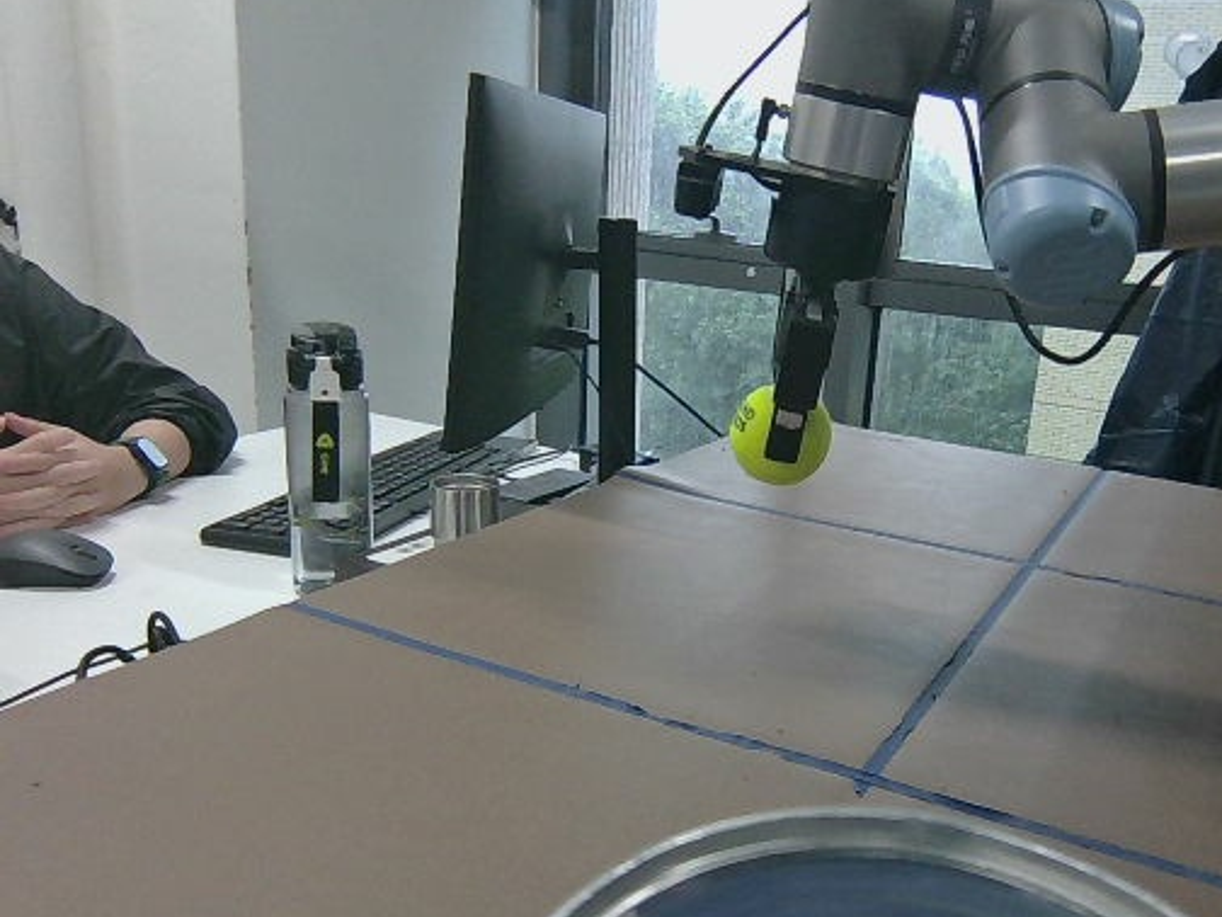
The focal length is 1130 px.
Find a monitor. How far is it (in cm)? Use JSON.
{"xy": [524, 248], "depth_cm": 108.1}
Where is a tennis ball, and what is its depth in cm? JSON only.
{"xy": [755, 437], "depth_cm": 72.7}
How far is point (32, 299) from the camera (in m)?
1.30
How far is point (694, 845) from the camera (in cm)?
50.2
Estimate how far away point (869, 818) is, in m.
0.53
